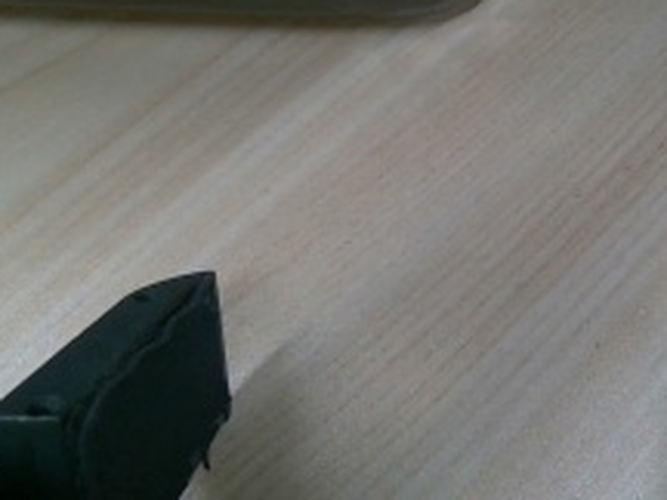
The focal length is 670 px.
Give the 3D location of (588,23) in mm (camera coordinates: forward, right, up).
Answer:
(136, 53, 48)

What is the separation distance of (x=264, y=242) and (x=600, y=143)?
64 mm

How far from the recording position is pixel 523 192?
0.12 metres

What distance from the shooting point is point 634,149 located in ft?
0.39

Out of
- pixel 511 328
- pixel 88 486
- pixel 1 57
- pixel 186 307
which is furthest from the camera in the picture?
pixel 1 57

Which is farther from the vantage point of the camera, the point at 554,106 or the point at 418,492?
the point at 554,106

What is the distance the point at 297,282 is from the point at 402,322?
0.063 feet

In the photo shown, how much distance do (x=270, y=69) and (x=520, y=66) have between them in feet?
0.17

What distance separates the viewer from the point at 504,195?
11.8 cm

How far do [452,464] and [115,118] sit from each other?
0.302 feet

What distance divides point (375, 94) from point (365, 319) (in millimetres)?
48

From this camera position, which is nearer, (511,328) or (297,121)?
(511,328)

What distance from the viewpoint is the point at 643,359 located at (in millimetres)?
99

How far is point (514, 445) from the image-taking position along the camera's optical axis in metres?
0.10

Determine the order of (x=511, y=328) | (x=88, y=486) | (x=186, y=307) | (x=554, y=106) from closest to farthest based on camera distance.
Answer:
(x=88, y=486) → (x=186, y=307) → (x=511, y=328) → (x=554, y=106)

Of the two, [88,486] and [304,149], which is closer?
[88,486]

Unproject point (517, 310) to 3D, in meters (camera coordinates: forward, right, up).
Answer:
(0.106, 0.030, -0.010)

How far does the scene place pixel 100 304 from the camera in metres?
0.12

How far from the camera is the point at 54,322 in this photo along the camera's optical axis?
0.12 metres

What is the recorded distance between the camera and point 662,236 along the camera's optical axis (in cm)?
10.9

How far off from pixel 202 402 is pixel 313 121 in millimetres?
65

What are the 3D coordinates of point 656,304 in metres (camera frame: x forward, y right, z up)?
(0.103, 0.053, -0.009)

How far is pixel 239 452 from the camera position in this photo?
0.10 metres
